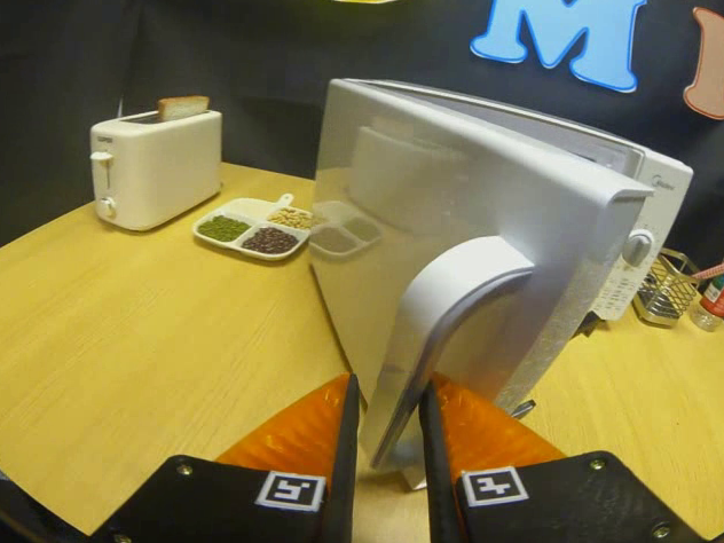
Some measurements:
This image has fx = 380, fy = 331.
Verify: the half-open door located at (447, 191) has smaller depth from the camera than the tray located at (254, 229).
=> Yes
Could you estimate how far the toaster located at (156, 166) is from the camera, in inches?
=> 16.8 in
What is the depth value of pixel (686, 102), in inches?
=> 18.1 in
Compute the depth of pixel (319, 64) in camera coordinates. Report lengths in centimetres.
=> 64.4 cm
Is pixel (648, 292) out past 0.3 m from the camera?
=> Yes
